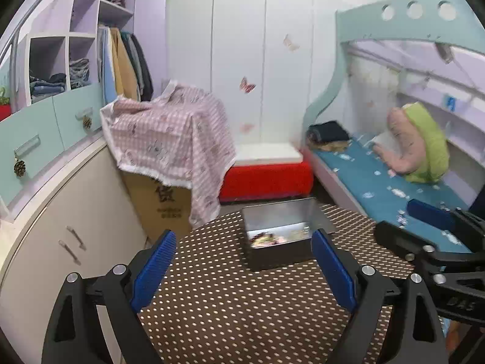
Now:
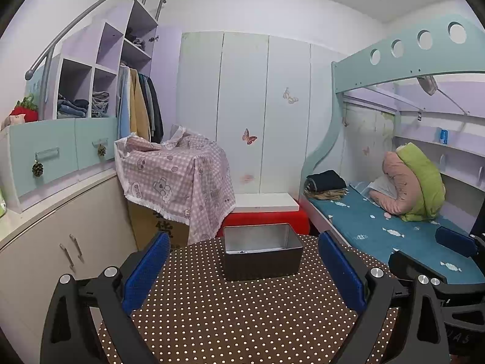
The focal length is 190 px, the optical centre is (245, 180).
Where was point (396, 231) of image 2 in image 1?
[401, 191]
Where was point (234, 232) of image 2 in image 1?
[255, 211]
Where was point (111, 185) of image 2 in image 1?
[102, 157]
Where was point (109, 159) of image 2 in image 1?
[97, 129]
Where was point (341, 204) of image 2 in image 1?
[345, 156]
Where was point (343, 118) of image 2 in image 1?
[347, 68]
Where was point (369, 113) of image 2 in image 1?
[374, 65]
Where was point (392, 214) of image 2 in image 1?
[396, 173]
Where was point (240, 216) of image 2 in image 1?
[242, 169]
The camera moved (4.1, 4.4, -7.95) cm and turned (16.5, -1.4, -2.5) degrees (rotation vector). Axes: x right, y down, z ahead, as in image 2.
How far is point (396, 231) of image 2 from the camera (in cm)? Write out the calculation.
Same point in image 1: (401, 191)
Lens distortion: too large to triangulate
Estimated depth ≈ 91.4 cm
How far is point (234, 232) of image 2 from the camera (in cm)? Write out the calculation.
Same point in image 1: (255, 211)
Lens distortion: small
With the camera's turn undone = (255, 211) rotated by (-16.5, 1.4, 2.5) degrees = (258, 272)
Shift in y = 272 − 232 = 40 px
Pixels from centre = 272 − 180 = 92 px
Depth = (focal length × move down − pixels from centre × move ahead) / shift = (190 × 4.4 − 92 × (-7.95)) / 40 = (836 − (-731.4)) / 40 = 1567.4 / 40 = 39.2 cm
